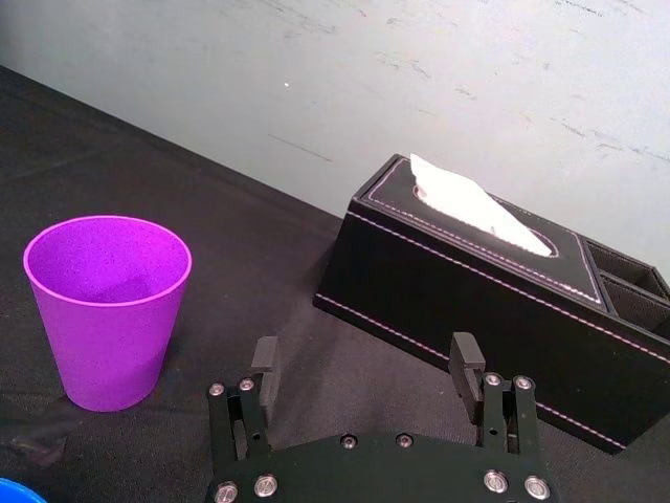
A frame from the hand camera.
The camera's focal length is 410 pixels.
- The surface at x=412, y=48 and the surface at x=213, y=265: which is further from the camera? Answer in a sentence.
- Between the surface at x=412, y=48 and the surface at x=213, y=265, the one lying at greater depth is the surface at x=412, y=48.
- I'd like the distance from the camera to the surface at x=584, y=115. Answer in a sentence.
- The camera sees the surface at x=584, y=115 at a depth of 54.3 centimeters.
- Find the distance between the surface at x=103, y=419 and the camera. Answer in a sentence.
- The camera sees the surface at x=103, y=419 at a depth of 19.8 centimeters.
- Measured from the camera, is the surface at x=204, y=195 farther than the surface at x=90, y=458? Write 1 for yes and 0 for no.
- 1
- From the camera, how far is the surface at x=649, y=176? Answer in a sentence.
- The surface at x=649, y=176 appears at a camera distance of 55.1 centimeters.
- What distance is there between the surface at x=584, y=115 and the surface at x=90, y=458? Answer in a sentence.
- The distance of the surface at x=584, y=115 from the surface at x=90, y=458 is about 63.2 centimeters.
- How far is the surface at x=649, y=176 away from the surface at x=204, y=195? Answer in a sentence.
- The distance of the surface at x=649, y=176 from the surface at x=204, y=195 is about 57.2 centimeters.
